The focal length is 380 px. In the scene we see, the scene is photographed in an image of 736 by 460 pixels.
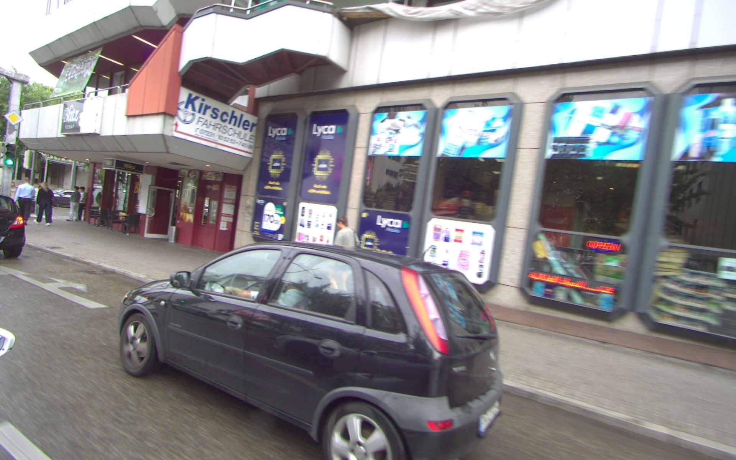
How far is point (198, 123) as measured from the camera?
10338 mm

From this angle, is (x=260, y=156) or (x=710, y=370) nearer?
(x=710, y=370)

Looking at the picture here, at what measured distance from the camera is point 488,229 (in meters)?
7.58

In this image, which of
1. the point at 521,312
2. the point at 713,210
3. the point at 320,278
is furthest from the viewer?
the point at 713,210

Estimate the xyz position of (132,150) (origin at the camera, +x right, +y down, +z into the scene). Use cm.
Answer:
(-701, -255, 1117)

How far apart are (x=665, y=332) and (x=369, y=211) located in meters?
6.05

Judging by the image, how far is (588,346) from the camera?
245 inches

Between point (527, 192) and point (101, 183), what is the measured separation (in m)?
21.1

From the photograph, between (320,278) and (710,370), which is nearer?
(320,278)

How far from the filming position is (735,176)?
7.85 metres

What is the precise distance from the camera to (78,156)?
54.5 ft

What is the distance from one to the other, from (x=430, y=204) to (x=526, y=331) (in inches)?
123

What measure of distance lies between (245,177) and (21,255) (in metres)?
5.82

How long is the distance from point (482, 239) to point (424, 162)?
6.93 feet

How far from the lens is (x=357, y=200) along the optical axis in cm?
964

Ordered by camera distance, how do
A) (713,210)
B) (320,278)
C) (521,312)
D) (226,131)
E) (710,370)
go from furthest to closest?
(226,131)
(713,210)
(521,312)
(710,370)
(320,278)

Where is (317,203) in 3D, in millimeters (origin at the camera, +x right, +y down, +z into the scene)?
(-1411, -946, 10187)

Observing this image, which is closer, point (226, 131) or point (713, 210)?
point (713, 210)

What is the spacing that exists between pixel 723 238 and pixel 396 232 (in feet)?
22.0

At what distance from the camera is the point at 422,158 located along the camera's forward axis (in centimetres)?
839

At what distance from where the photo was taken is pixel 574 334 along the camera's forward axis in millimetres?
6710

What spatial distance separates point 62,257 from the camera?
979cm

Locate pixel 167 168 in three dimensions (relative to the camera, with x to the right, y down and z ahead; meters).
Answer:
(-8.20, -2.81, 15.32)
